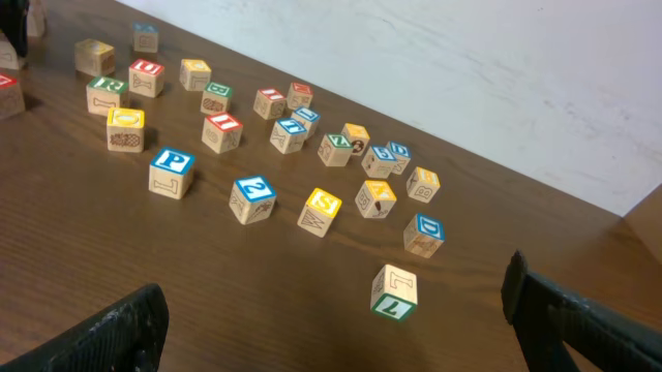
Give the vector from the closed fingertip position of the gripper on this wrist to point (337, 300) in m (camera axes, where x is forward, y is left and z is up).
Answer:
(0.190, -0.009, -0.064)

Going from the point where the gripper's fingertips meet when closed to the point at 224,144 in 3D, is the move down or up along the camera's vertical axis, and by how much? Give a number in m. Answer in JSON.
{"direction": "up", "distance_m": 0.079}

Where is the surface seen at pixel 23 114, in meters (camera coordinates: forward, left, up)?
(0.313, 0.287, 0.066)

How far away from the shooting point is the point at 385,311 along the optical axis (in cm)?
28.6

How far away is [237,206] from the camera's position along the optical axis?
0.307 m

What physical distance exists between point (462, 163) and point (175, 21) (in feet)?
1.828

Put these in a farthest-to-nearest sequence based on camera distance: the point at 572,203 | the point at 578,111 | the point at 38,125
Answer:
the point at 572,203
the point at 578,111
the point at 38,125

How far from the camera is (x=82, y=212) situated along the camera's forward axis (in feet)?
0.855

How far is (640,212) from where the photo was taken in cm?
62.2

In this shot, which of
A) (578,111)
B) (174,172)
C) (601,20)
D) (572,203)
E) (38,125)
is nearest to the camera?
(174,172)

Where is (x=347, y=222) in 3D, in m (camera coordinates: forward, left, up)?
(0.361, -0.021, -0.041)

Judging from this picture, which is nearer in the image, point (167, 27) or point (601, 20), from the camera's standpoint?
point (601, 20)

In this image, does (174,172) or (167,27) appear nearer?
(174,172)

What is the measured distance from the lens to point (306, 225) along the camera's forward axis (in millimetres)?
329

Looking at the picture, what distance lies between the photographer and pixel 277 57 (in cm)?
58.5

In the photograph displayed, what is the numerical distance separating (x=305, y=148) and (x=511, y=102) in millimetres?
371

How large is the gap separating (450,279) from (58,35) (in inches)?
22.36

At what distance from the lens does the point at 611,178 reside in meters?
0.607

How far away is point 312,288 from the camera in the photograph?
284 mm

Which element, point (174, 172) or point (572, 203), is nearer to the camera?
point (174, 172)

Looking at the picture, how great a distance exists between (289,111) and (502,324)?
1.221 ft

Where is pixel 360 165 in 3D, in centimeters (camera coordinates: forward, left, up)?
(45.3, -4.4, 2.5)

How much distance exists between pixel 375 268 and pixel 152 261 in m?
0.196

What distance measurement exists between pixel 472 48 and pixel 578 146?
0.266 meters

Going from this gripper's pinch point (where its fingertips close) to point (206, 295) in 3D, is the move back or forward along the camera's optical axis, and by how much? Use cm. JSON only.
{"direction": "forward", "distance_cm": 15.3}

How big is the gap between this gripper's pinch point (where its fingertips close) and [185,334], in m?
0.172

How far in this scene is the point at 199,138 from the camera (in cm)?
37.6
